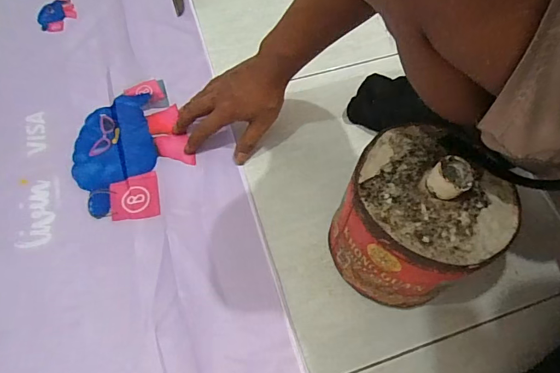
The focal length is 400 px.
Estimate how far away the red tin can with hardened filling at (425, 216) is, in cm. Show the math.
Edge pixels: (465, 159), (357, 293)
Actual size ≈ 17.6 cm
Size in the image = √((465 − 357)² + (293 − 159)²) = 172 px
Depth = focal length × actual size ÷ size in the image = 400 × 17.6 ÷ 172 = 40.9 cm
